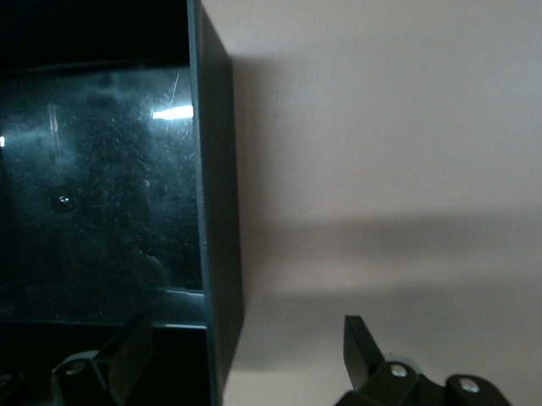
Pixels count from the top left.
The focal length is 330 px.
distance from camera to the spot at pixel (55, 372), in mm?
104
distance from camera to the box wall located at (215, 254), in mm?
169
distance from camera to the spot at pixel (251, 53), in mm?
241
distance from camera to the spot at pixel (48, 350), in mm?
251
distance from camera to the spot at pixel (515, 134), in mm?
219
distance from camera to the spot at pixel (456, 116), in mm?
224
